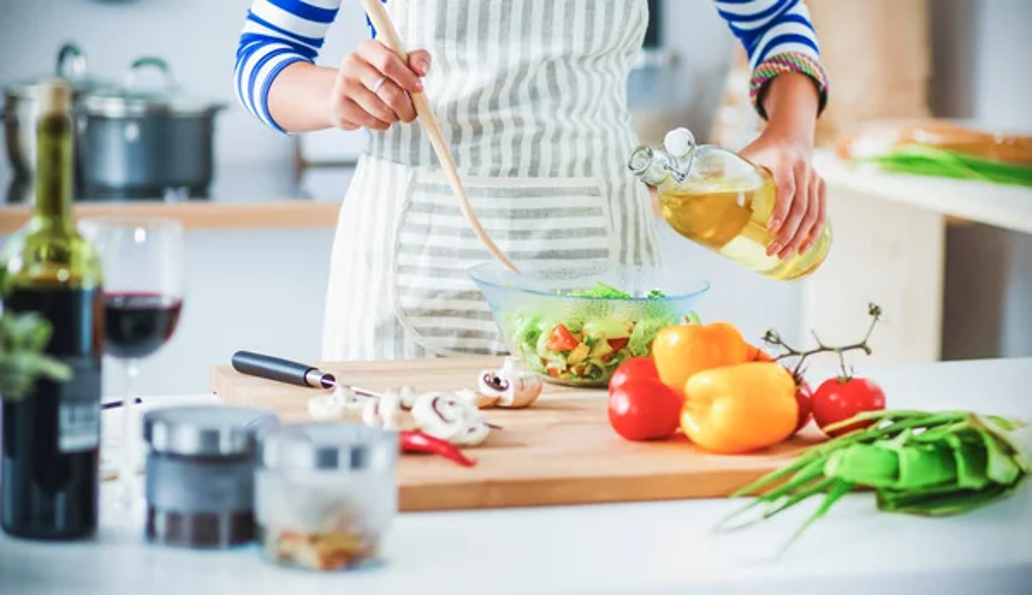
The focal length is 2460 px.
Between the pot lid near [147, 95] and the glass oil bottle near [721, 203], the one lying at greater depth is the pot lid.
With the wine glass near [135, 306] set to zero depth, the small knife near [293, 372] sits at thirty-three centimetres.
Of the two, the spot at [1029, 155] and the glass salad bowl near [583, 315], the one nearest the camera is the glass salad bowl near [583, 315].
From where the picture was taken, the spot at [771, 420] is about two hundred centimetres away.
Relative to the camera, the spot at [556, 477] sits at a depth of one hundred ninety-three centimetres.
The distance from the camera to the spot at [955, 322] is three hundred ninety-two centimetres.
